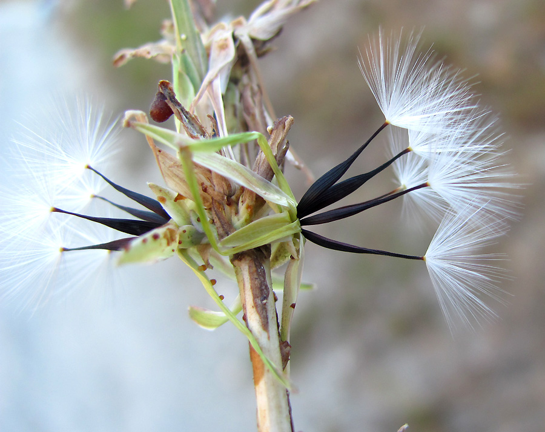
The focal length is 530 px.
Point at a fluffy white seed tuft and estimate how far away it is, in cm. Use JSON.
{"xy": [465, 268], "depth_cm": 4.9}
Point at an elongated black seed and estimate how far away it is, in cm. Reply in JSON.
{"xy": [354, 209], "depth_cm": 4.3}
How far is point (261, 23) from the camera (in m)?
0.06
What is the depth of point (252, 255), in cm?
4.4
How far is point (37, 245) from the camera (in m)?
0.05
